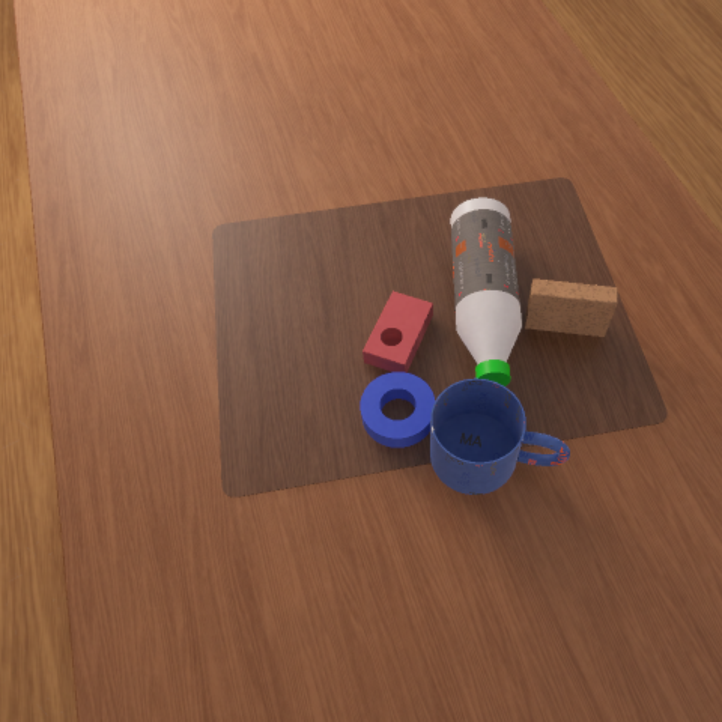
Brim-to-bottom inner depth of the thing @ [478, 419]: 2 in
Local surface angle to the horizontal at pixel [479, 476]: 90 degrees
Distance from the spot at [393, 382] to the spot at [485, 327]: 4 in
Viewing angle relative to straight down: 32 degrees
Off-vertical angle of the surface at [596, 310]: 0 degrees
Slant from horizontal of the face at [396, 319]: 1 degree
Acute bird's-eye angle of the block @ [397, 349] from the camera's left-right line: 67 degrees
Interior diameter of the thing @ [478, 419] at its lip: 3 in
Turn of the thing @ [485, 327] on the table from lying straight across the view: 88 degrees
